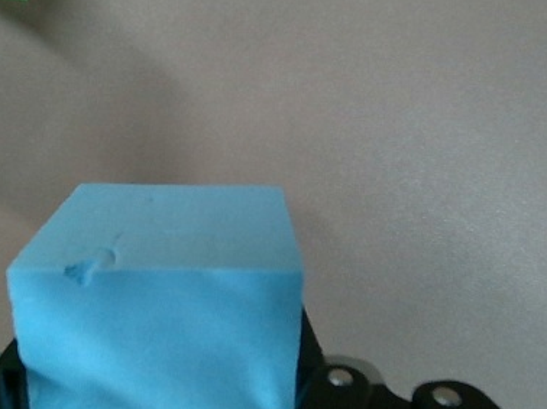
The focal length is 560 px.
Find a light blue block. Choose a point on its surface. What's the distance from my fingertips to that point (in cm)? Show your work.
Where the fingertips would meet: pixel (171, 343), depth ≈ 16.4 cm
Light blue block: pixel (155, 295), depth ≈ 11.1 cm
Ahead = object depth − fingertip depth = 11.1 − 16.4 = -5.3 cm
Right of the fingertips ≈ 0.0 cm
Down from the fingertips ≈ -3.0 cm
Total distance = √(ahead² + right² + down²) = √((-5.3)² + 0.0² + (-3.0)²) = 6.1 cm
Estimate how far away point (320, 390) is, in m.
0.11
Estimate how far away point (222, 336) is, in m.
0.11
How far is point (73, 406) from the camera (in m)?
0.12
